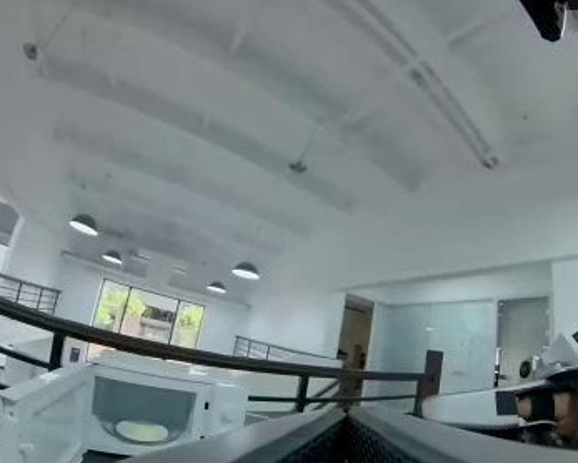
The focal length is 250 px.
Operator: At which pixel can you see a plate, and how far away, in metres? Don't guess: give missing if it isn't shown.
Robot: (x=144, y=430), 0.60 metres
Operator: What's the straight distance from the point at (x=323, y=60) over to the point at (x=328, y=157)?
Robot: 1.49 metres
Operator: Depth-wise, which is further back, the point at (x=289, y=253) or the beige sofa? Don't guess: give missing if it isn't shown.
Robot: missing
